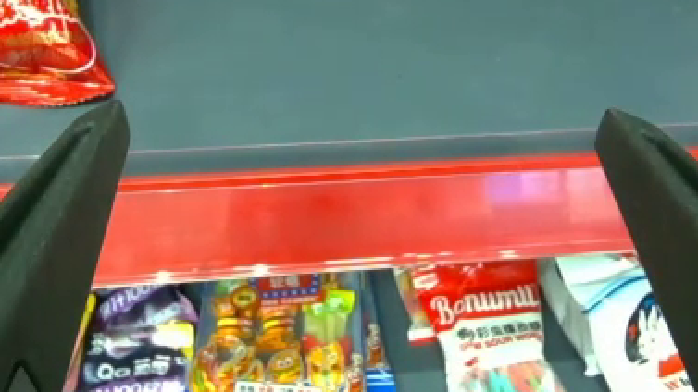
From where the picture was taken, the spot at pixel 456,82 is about 24.7 centimeters away.
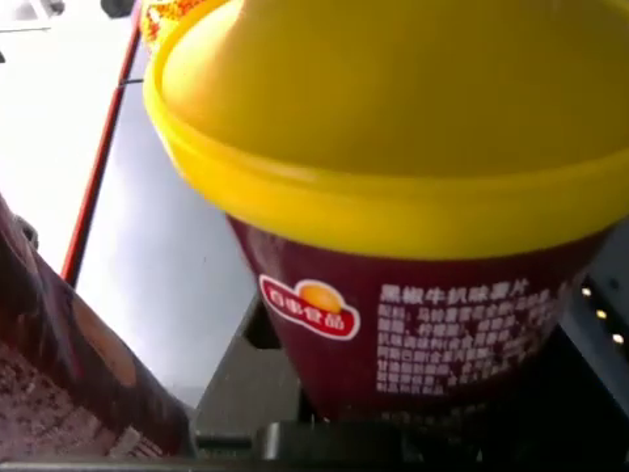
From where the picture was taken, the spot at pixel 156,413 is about 19.9 centimeters away.
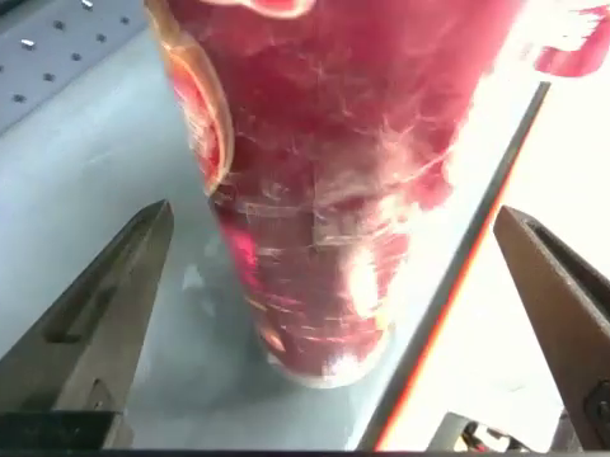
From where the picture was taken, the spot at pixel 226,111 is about 7.2 centimeters away.
